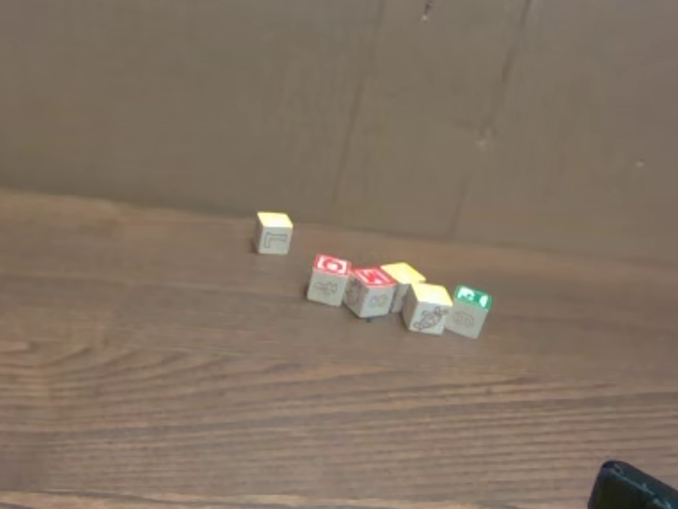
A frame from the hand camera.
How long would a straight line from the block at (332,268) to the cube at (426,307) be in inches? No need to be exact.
About 3 inches.
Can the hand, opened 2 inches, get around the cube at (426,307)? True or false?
True.
